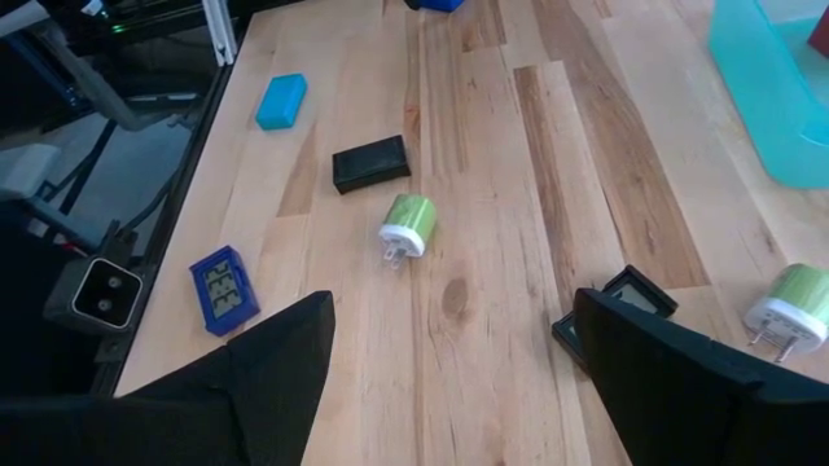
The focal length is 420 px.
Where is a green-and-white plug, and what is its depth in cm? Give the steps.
Location: (407, 225)
Opposite edges: (391, 262), (424, 196)
Size in pixels = sqrt((424 - 391)**2 + (262 - 196)**2) = 74 px
Real size ~ 5.2 cm
Distance = focal length * real size / size in pixels = 420 * 5.2 / 74 = 29.5 cm
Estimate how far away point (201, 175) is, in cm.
40.7
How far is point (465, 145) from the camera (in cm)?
35.0
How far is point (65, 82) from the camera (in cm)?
217.9
